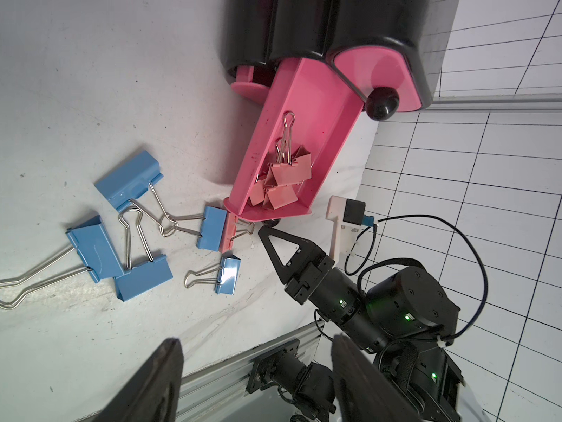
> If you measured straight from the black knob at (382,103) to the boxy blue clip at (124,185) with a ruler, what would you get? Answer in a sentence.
The distance separating the black knob at (382,103) and the boxy blue clip at (124,185) is roughly 0.253 metres.
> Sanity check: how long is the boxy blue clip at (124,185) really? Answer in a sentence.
End to end, the boxy blue clip at (124,185) spans about 0.051 metres.
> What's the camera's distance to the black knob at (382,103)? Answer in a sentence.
The estimated depth of the black knob at (382,103) from the camera is 0.233 metres.
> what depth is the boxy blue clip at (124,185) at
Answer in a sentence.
The camera sees the boxy blue clip at (124,185) at a depth of 0.203 metres.
